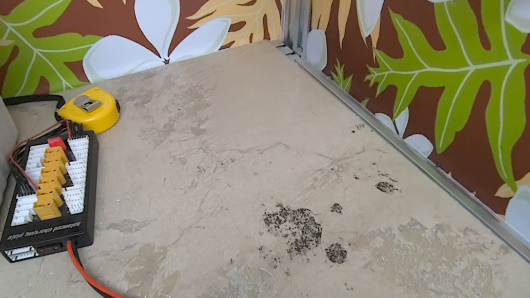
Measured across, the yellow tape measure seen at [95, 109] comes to 6 centimeters.
